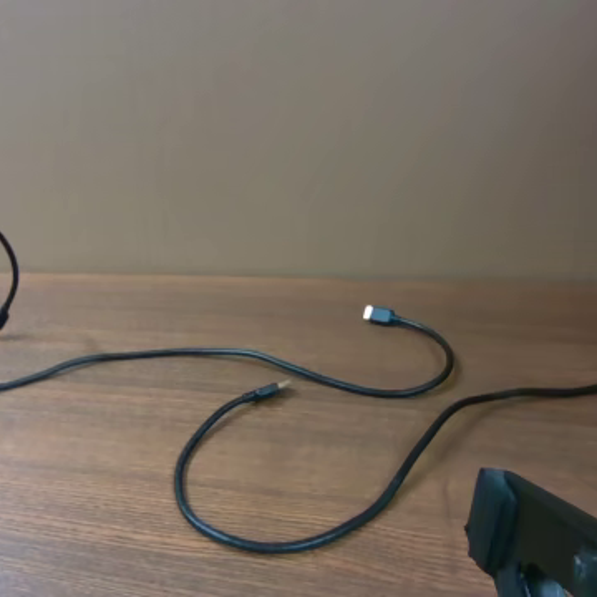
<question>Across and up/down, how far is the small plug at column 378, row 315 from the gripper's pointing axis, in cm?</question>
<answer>Right 14.7 centimetres, down 15.9 centimetres.</answer>
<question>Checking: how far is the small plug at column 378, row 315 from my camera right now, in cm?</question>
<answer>51.7 centimetres.</answer>
